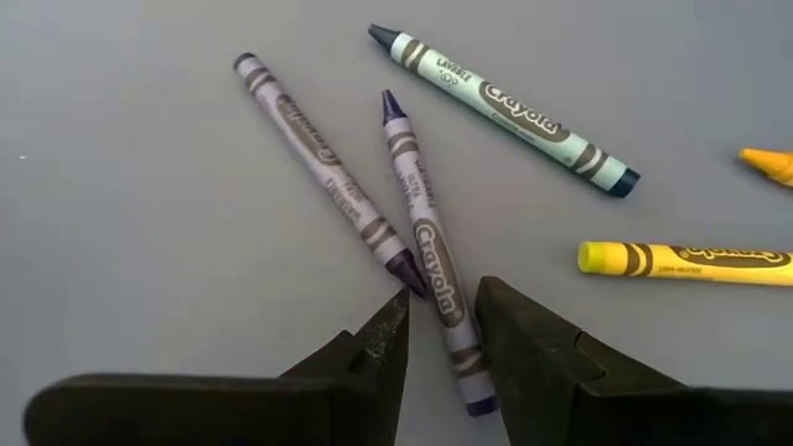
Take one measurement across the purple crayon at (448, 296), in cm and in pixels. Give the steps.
True size ≈ 9.2 cm
Edges: (385, 91), (484, 413)
Size in pixels = √((484 − 385)² + (413 − 91)²) = 337 px
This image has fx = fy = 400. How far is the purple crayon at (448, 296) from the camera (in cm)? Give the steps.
Distance from the camera = focal length × true size / size in pixels = 400 × 9.2 / 337 = 10.9 cm
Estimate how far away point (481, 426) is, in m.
0.099
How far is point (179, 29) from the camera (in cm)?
13.5
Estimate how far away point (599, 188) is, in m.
0.113
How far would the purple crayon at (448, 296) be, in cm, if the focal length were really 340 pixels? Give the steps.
Distance from the camera = focal length × true size / size in pixels = 340 × 9.2 / 337 = 9.3 cm
